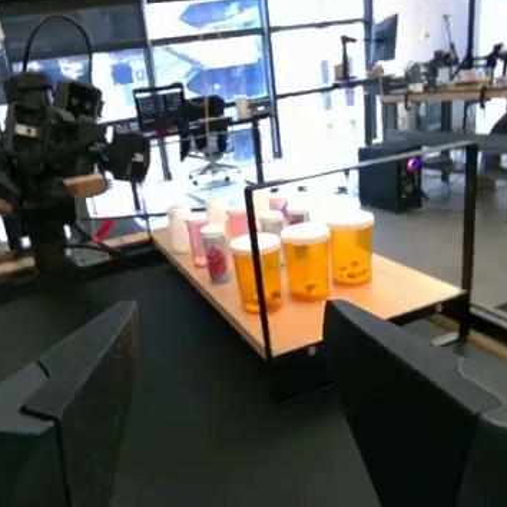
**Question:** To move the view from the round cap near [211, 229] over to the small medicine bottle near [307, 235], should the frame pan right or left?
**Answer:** right

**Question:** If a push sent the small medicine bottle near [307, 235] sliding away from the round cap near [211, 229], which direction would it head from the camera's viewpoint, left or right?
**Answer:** right

